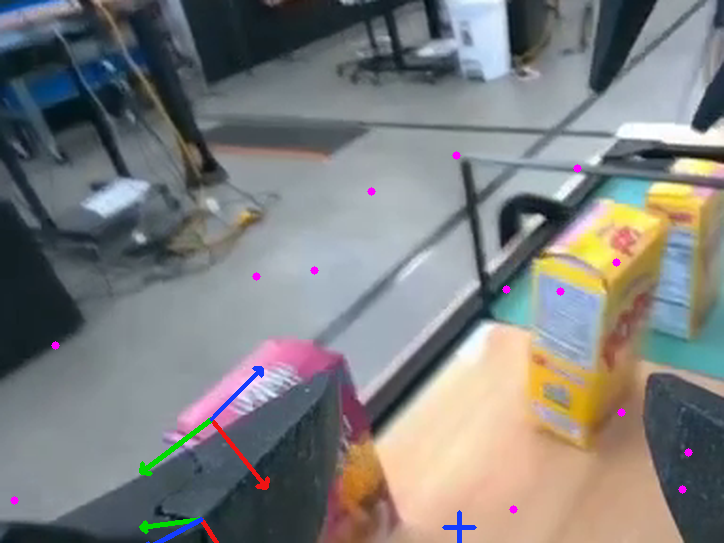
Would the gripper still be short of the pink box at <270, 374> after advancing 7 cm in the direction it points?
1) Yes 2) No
1
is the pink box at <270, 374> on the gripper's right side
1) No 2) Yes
1
